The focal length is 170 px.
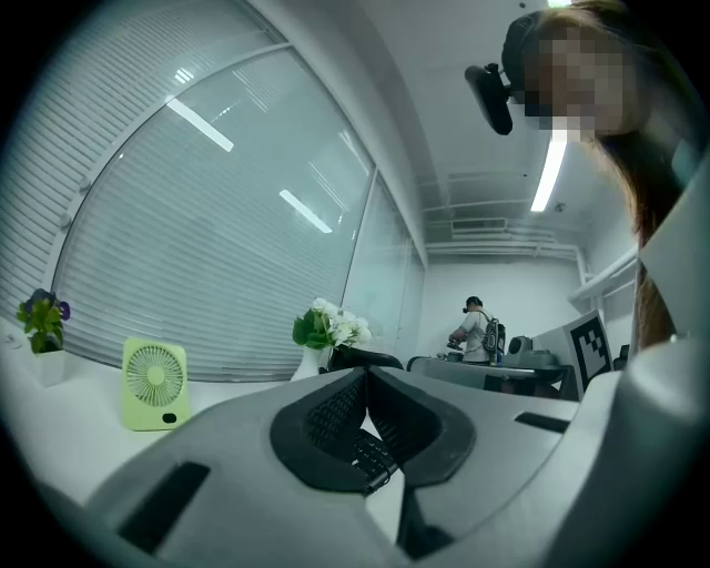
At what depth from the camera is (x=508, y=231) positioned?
215.6 cm

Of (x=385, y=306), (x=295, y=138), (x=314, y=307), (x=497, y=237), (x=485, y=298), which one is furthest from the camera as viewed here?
(x=485, y=298)

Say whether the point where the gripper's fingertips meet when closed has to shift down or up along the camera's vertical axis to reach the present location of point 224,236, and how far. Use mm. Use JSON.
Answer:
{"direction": "up", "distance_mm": 199}

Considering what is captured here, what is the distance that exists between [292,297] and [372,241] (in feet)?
2.503

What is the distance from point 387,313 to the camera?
1528 millimetres

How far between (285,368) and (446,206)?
299.4cm

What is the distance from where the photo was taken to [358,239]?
1050mm

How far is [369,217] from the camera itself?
3.860ft

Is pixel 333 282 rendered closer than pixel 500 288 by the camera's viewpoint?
Yes

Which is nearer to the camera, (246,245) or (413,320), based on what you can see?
(246,245)

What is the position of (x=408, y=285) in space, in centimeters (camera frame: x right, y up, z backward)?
(64.1, -2.1, -211.7)

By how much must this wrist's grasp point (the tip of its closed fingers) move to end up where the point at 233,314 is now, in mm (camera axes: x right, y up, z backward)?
(-413, -45, -356)

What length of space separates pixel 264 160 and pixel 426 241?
115.72 inches

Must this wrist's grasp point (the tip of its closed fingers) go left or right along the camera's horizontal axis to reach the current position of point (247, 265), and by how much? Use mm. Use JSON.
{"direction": "left", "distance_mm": 382}

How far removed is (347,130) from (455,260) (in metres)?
2.900

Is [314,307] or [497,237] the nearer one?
[314,307]

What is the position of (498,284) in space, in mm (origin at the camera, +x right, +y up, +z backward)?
(2481, -9, -2489)

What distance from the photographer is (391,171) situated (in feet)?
4.729

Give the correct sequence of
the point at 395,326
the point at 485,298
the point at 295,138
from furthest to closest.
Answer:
the point at 485,298 > the point at 395,326 > the point at 295,138

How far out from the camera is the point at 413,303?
236.1 centimetres

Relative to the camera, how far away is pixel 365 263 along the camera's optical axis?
1149 millimetres

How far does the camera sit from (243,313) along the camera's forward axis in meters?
0.496

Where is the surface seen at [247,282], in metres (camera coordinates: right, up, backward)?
(-0.374, 0.006, -0.507)

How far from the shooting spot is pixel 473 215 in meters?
2.576

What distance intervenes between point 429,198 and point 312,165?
247.5cm

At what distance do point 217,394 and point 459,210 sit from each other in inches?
136.68

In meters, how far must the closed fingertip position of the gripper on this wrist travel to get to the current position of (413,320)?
2.458
